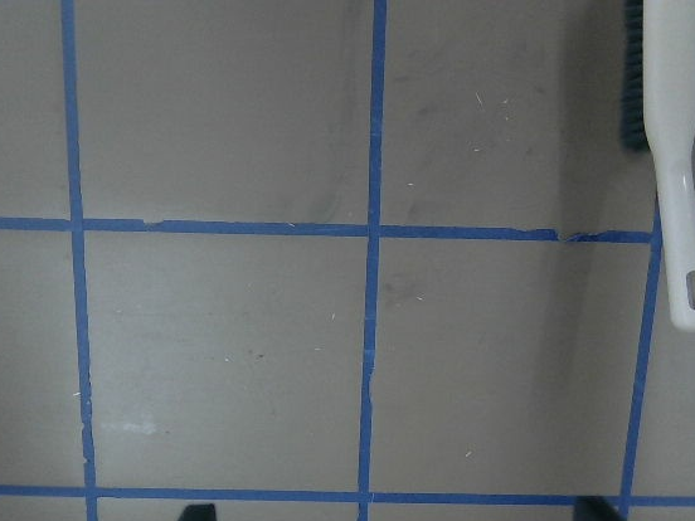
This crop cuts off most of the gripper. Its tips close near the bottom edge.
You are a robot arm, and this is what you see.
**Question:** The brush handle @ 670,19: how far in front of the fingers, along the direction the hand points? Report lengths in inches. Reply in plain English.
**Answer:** The approach-axis offset between the TCP and the brush handle @ 670,19 is 10.8 inches.

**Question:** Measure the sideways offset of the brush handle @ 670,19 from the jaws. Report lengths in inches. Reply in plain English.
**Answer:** Lining my fingers up with the brush handle @ 670,19 takes a sideways move of 8.4 inches to the right.

